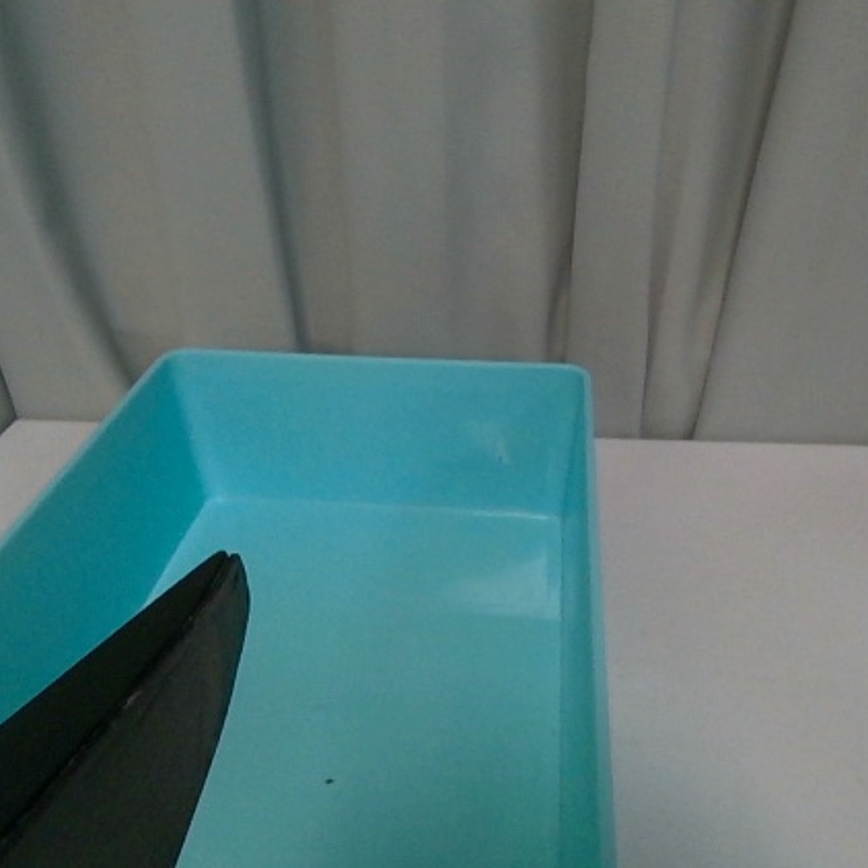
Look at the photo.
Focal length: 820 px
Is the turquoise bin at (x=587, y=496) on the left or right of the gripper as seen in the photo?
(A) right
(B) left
(A)
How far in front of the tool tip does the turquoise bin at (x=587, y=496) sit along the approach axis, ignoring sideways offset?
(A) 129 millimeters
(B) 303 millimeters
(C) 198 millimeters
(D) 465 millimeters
(C)
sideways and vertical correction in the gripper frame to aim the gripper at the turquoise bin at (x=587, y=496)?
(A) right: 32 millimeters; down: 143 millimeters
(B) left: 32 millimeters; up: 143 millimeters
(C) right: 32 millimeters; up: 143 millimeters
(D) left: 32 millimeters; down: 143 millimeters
(A)
